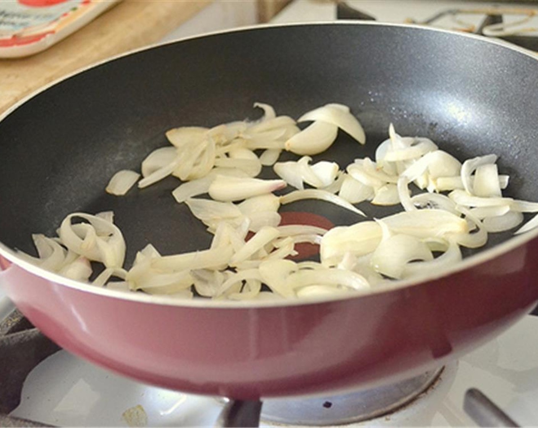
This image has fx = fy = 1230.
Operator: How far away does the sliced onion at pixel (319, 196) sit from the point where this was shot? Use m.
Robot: 0.581 meters
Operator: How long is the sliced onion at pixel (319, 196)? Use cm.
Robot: 4.1 centimeters
